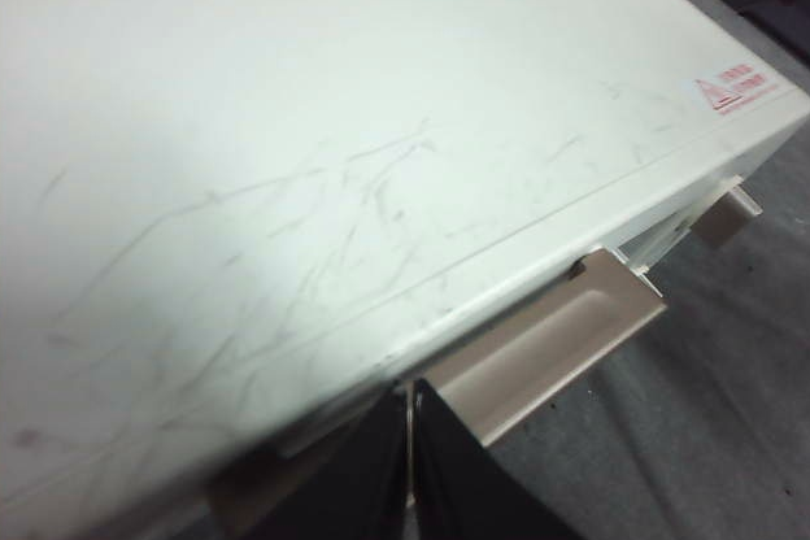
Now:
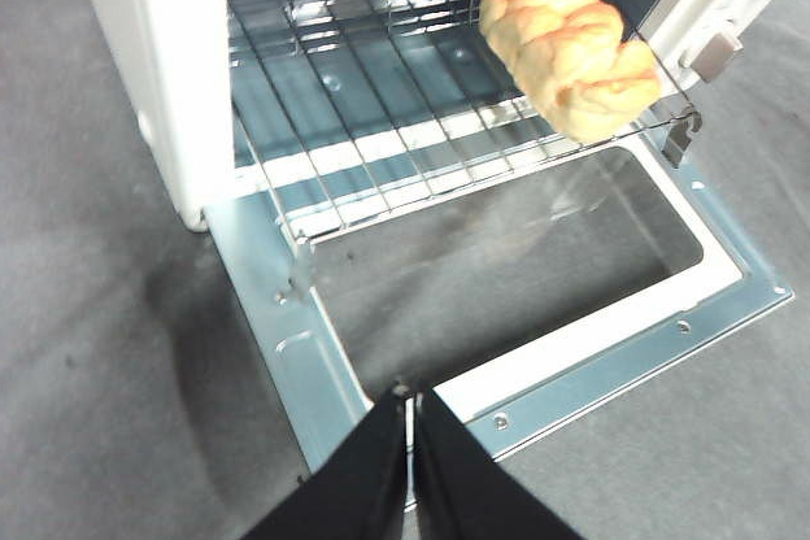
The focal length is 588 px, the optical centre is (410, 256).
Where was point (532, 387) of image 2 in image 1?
out of view
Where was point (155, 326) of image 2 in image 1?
out of view
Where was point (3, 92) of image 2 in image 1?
out of view
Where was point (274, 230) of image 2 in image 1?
out of view
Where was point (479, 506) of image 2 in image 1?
on the gripper
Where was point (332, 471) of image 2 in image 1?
on the gripper
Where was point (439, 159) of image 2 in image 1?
hidden
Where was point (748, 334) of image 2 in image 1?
out of view
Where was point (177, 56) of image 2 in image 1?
out of view
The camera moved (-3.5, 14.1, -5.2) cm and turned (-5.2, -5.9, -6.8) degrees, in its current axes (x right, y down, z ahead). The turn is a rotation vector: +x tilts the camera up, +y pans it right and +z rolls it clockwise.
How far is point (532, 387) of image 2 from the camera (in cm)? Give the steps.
In image 1: out of view, so can't triangulate
Depth by eye ≈ 28.3 cm
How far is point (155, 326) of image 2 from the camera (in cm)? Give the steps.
In image 1: out of view, so can't triangulate
Depth by eye ≈ 29.4 cm
